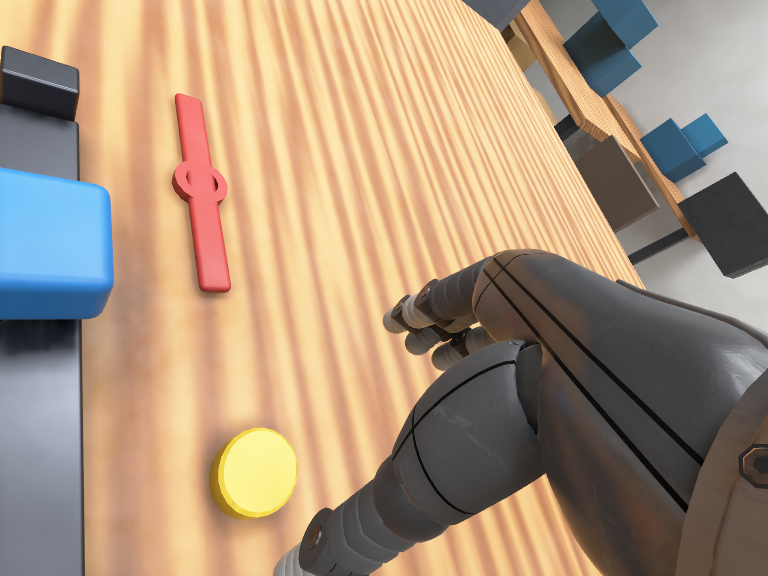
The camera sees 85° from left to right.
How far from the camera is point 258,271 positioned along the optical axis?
298 mm

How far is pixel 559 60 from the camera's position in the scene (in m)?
2.08

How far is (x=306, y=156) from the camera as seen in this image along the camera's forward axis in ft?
1.29

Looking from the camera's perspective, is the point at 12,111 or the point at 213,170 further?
the point at 213,170

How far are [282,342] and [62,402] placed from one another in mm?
127

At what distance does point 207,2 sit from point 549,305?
1.567ft

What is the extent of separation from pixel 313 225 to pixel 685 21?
3715mm

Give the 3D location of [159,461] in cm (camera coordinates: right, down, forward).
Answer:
(-11.1, 8.6, 20.8)

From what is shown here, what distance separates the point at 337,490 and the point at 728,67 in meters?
3.62

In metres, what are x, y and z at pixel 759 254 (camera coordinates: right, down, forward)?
(1.815, -0.162, 2.033)

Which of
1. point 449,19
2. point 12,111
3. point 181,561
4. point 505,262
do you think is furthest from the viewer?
point 449,19

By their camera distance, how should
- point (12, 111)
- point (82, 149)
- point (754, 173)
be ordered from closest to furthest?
1. point (12, 111)
2. point (82, 149)
3. point (754, 173)

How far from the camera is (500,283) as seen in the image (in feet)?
0.33

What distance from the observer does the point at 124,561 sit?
0.601ft

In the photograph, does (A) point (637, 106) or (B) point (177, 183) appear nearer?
(B) point (177, 183)

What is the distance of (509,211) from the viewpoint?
2.077ft

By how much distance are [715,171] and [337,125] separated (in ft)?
10.44

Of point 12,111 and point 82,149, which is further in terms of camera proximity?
point 82,149

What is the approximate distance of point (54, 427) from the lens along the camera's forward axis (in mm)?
170

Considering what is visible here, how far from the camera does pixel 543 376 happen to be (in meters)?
0.07

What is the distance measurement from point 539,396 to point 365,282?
29.7cm

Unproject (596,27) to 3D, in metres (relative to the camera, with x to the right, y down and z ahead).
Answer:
(1.159, -1.421, 2.294)

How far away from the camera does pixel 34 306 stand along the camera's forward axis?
166 millimetres
